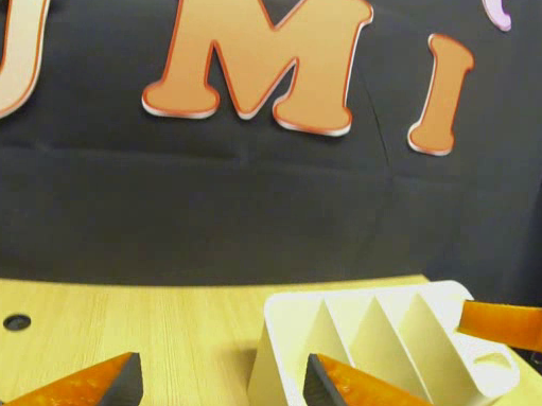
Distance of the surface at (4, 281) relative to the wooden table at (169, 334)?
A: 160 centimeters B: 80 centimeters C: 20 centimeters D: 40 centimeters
D
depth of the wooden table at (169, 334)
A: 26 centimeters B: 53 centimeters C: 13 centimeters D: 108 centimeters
B
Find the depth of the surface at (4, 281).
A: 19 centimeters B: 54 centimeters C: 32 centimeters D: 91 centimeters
B
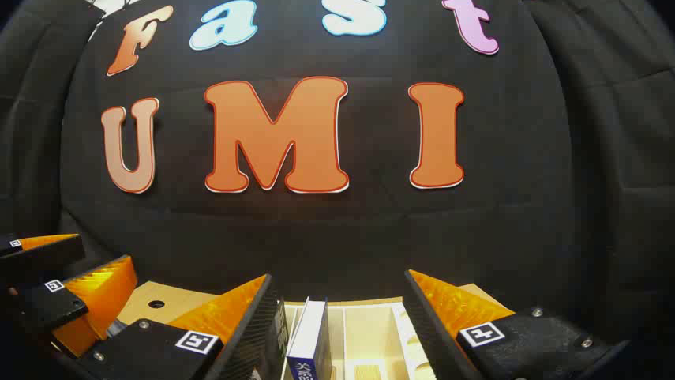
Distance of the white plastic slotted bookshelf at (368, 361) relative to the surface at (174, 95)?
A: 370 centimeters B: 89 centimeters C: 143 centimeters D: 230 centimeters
B
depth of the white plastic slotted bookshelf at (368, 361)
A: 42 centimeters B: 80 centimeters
A
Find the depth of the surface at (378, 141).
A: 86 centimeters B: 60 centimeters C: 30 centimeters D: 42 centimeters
B
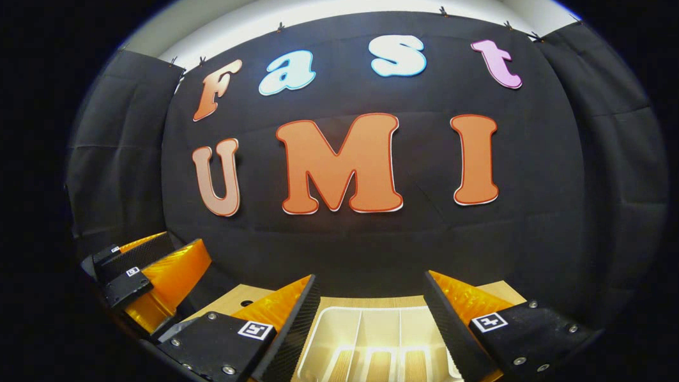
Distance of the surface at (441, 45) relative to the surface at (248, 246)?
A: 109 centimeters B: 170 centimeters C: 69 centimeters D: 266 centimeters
A
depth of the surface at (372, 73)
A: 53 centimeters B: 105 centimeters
A
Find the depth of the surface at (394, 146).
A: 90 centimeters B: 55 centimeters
B
